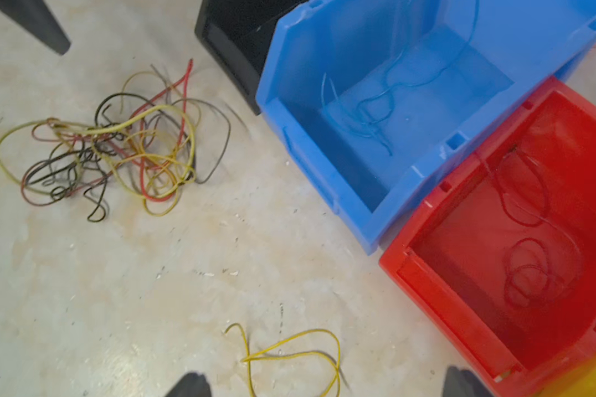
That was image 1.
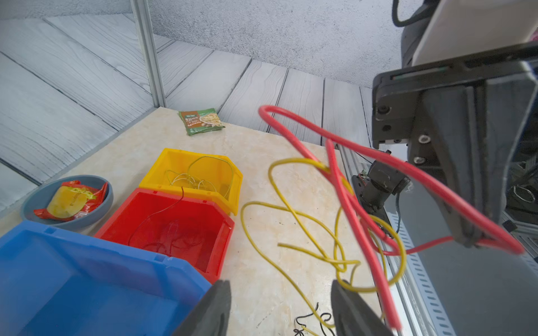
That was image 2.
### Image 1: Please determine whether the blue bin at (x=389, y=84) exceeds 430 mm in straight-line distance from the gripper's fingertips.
no

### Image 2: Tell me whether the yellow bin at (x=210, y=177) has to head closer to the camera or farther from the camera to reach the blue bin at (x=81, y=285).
closer

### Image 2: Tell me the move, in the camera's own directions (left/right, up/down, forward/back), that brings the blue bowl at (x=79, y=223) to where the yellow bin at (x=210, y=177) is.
right 162 mm, up 68 mm, forward 152 mm

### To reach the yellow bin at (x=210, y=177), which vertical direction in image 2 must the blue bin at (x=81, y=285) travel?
up

